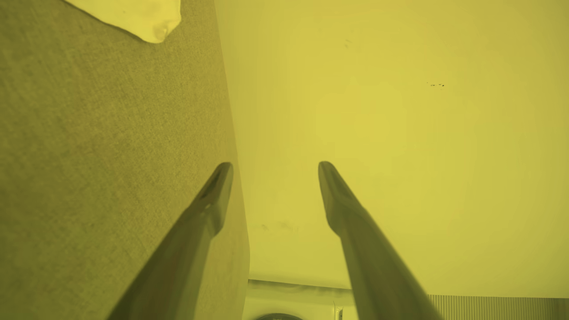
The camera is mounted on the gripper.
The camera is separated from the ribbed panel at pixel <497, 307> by 92.1 centimetres.
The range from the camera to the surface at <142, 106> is 16.6 centimetres.
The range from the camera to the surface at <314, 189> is 82.7 centimetres.
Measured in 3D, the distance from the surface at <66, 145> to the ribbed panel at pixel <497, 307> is 155.3 centimetres.
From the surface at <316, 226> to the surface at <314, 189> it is 22.3 centimetres.
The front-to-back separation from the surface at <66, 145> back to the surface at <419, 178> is 61.9 centimetres.
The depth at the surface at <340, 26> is 51.5 centimetres.
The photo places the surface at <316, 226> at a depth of 94.7 centimetres.
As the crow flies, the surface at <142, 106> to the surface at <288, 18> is 46.9 centimetres.
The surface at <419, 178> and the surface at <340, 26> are 55.8 centimetres apart.
